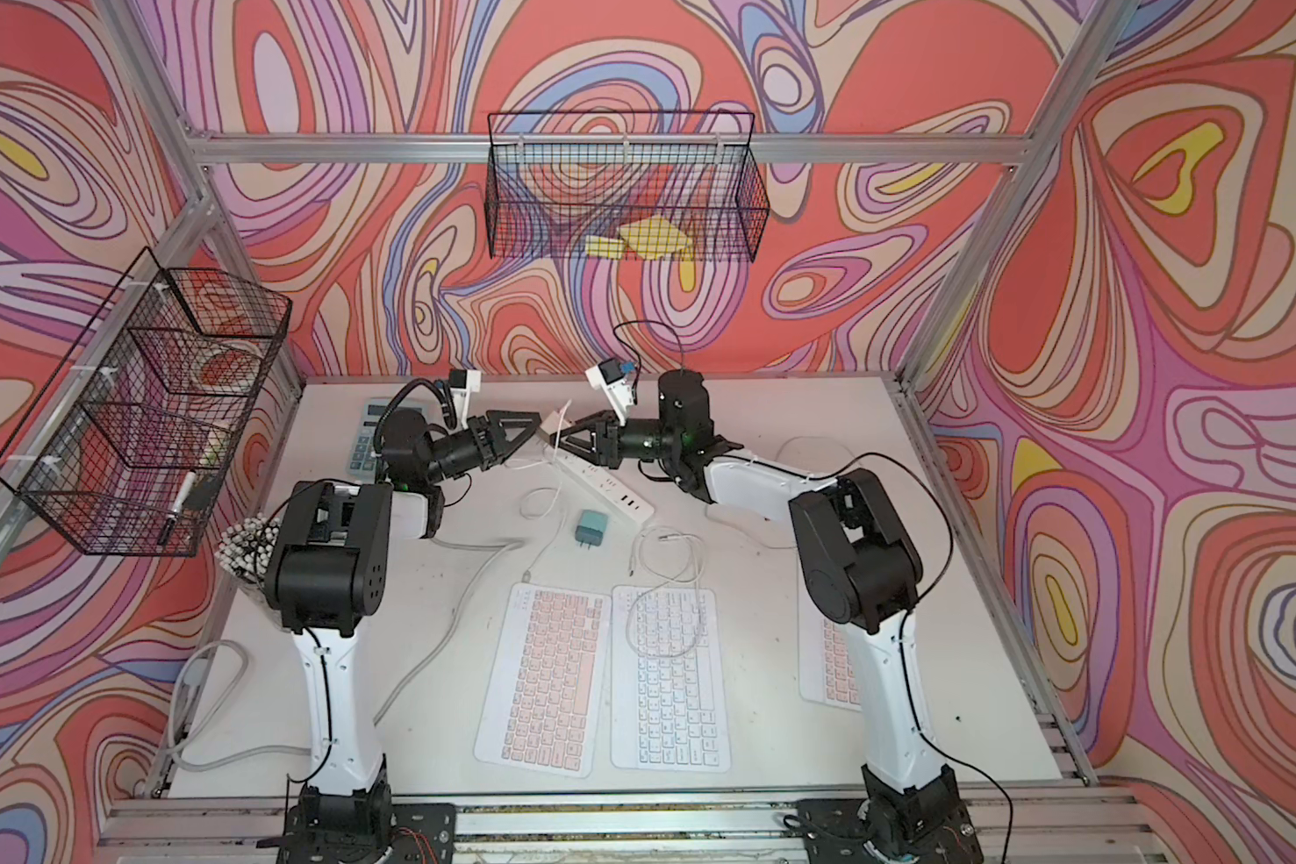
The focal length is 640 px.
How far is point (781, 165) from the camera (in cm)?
96.8
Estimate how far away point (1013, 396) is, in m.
0.98
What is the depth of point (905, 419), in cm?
119.9
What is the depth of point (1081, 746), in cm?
86.0
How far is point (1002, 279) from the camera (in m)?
1.02
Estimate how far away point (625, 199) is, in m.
1.00
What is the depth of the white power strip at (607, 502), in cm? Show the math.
Physical size ~ 14.5 cm
Edge pixels: (563, 502), (651, 502)
Apparent size = 651 - 563 = 88 px
Distance from the camera = focal length * physical size / apparent size = 640 * 14.5 / 88 = 105.5 cm
